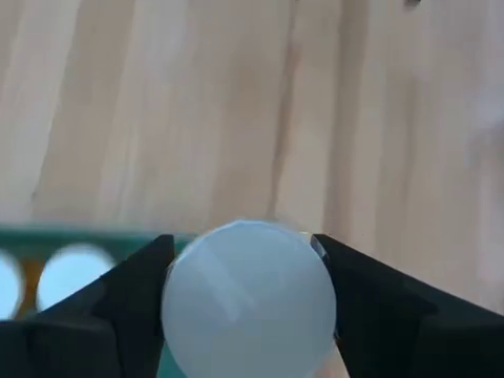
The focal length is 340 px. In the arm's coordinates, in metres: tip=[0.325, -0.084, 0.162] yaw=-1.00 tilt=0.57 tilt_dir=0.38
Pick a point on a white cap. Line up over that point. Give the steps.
White cap: pixel (250, 297)
Spot straight below the gripper: (245, 251)
Error right in the picture ≈ -0.003 m
Error up in the picture ≈ -0.012 m
Picture right, in the arm's axes = (cos(yaw), sin(yaw)) = (cos(-1.00), sin(-1.00)) = (0.540, -0.841)
Picture up, in the arm's axes = (-sin(yaw), cos(yaw)) = (0.841, 0.540)
Move = error right · picture right + error up · picture up = -0.003 · (0.540, -0.841) + (-0.012) · (0.841, 0.540) = (-0.012, -0.004) m
Goal = tip + move = (0.325, -0.084) + (-0.012, -0.004) = (0.313, -0.088) m
Length of the move = √((-0.012)² + (-0.004)²) = 0.013 m
Already lined up (within 0.02 m)? 0.013 < 0.02, so yes
